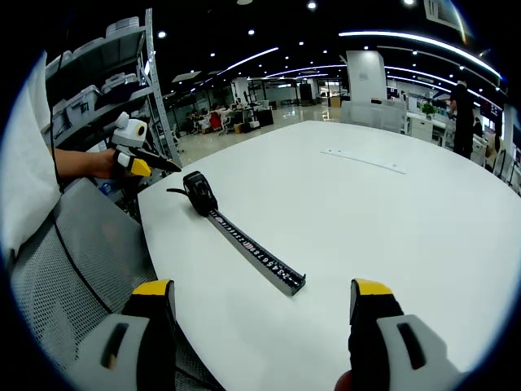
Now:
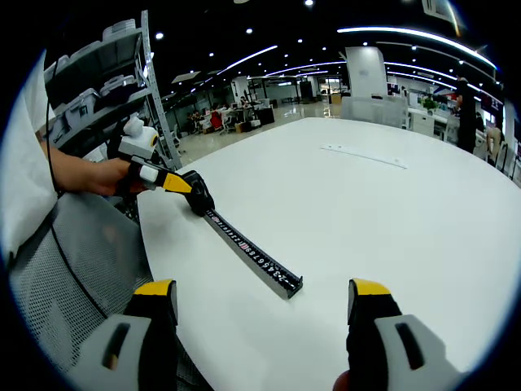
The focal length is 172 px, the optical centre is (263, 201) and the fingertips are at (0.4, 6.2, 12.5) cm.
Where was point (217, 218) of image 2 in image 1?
[221, 219]
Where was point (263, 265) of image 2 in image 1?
[267, 264]
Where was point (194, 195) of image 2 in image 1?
[198, 196]
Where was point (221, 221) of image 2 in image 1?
[224, 221]
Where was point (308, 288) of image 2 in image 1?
[311, 286]
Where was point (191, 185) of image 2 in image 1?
[195, 186]
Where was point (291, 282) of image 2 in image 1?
[294, 280]
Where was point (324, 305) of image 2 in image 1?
[327, 303]
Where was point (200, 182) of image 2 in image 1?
[204, 183]
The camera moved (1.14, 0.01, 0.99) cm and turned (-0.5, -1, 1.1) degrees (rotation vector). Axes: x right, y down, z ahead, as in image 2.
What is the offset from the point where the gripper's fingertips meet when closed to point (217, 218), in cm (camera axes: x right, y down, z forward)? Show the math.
Same point in image 1: (221, 219)
Lens distortion: small
With the camera's turn undone = (221, 219) rotated by (0.5, 1, -1.1) degrees = (225, 218)
Shift in x = 225 - 217 = 8 px, too small to triangulate
Depth: about 31.8 cm
Right of the camera = (x - centre x) * depth / focal length = (217 - 263) * 31.8 / 172 = -8.5 cm
Down from the camera = (y - centre y) * depth / focal length = (218 - 201) * 31.8 / 172 = 3.1 cm
Offset = (right, down, depth) - fingertips = (-8.5, 3.1, 31.8) - (0.4, 6.2, 12.5) = (-8.9, -3.1, 19.3) cm
Between the fingers? no
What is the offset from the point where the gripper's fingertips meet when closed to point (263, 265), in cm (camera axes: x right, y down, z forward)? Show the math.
Same point in image 1: (267, 264)
Lens distortion: small
With the camera's turn undone = (267, 264) rotated by (0.5, 1, -1.1) degrees = (271, 262)
Shift in x = 271 - 263 = 8 px, too small to triangulate
Depth: about 21.1 cm
Right of the camera: about 0.0 cm
Down from the camera: about 8.3 cm
Offset = (right, down, depth) - fingertips = (0.0, 8.3, 21.1) - (0.4, 6.2, 12.5) = (-0.4, 2.1, 8.6) cm
Between the fingers? no
